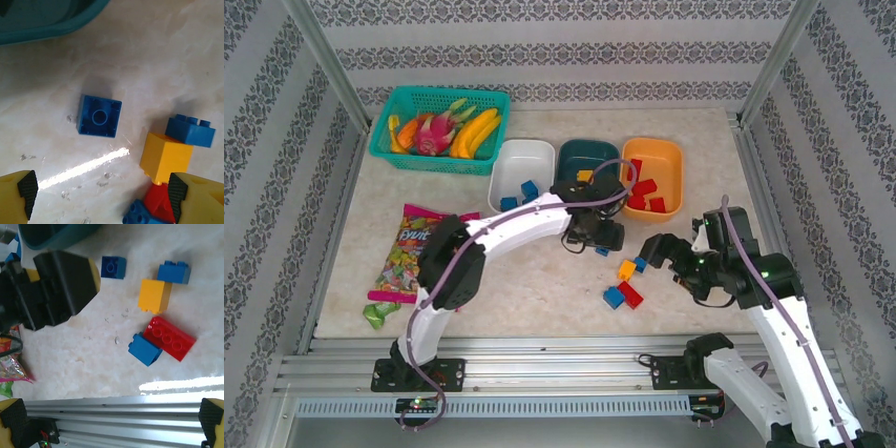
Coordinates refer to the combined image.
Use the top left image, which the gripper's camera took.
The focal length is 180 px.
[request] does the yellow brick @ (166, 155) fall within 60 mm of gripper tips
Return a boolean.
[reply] False
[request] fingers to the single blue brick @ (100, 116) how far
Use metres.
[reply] Estimated at 0.067 m.
